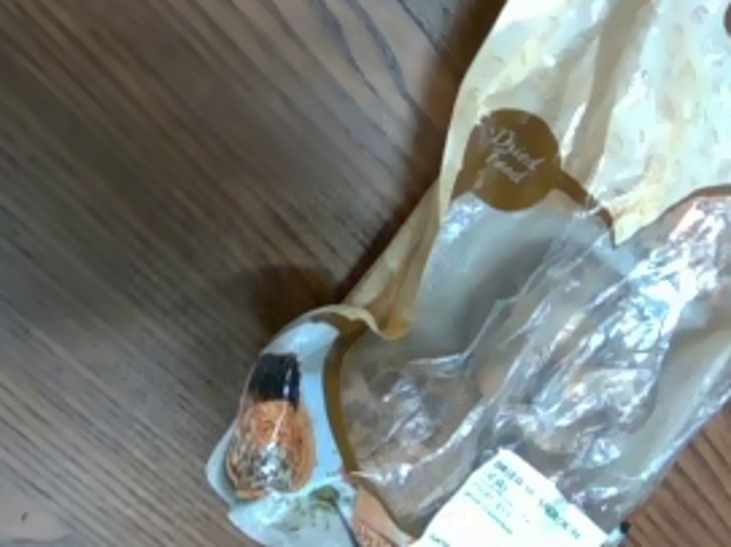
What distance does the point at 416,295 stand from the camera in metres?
0.22

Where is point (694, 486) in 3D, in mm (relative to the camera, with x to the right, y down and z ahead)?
(99, 65, 269)

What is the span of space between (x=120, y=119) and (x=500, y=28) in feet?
0.29

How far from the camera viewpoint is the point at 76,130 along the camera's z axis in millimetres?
206

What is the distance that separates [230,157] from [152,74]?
0.087 feet

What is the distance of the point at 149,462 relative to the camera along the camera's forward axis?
0.24 meters

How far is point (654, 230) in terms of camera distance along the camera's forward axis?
20.7 cm

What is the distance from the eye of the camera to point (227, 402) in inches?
9.21

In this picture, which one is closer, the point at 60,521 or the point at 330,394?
the point at 330,394

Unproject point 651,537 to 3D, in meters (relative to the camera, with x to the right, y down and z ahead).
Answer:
(0.088, 0.082, 0.272)

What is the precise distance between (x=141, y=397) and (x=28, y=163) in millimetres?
67

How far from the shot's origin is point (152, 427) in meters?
0.23

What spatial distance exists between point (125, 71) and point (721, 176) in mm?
138

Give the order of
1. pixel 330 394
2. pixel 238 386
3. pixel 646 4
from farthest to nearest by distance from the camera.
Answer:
pixel 238 386, pixel 330 394, pixel 646 4

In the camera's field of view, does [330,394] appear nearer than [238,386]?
Yes

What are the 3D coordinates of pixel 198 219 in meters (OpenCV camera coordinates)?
(-0.042, -0.013, 0.218)

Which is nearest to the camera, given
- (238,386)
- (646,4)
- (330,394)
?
(646,4)

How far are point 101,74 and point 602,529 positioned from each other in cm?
17.1

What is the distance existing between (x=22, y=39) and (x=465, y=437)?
0.14 metres

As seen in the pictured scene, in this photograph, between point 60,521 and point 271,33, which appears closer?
point 271,33

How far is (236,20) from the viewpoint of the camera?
0.20 metres

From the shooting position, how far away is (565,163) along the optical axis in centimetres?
20.0

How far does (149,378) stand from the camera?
0.23m
